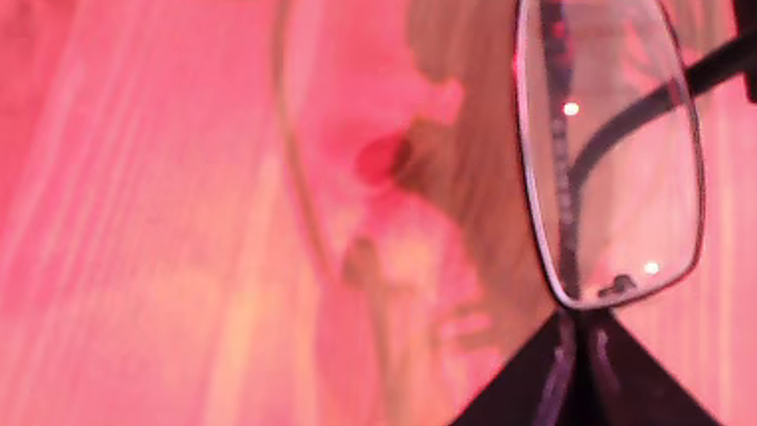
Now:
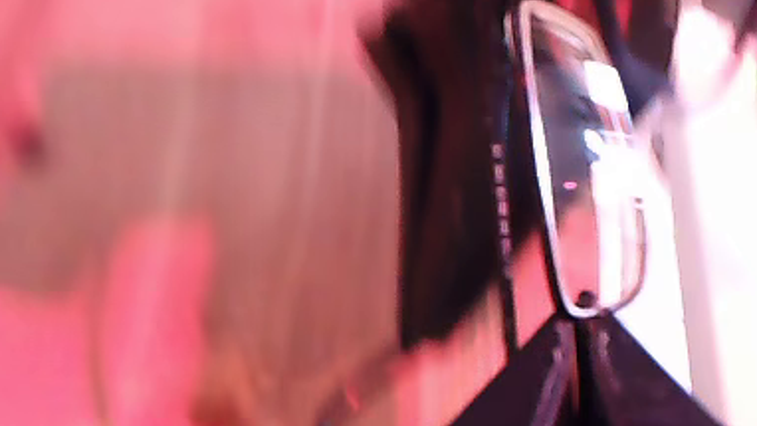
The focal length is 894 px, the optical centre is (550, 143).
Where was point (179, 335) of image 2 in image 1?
[353, 64]
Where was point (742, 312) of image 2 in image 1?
out of view
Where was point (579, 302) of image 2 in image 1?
moved
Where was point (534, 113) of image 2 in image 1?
moved
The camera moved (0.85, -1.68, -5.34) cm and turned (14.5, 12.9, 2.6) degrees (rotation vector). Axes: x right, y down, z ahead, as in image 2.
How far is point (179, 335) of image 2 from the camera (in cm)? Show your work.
Match in image 1: (353, 64)
Lens distortion: small
Corrected for the turn = (353, 64) rotated by (-14.5, -12.9, -2.6) degrees = (124, 310)
Disparity in x = 124 − 179 = -55 px
Pixels from centre = 124 − 550 = -426 px
Depth = (focal length × move right − pixels from centre × move ahead) ÷ disparity = (894 × 0.85 − (-426) × (-5.34)) ÷ (-55) = (759.9 − 2274.84) ÷ (-55) = -1514.94 ÷ (-55) = 27.5 cm
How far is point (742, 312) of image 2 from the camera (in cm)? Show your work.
Match in image 1: out of view, so can't triangulate
Estimated depth ≈ 42.9 cm
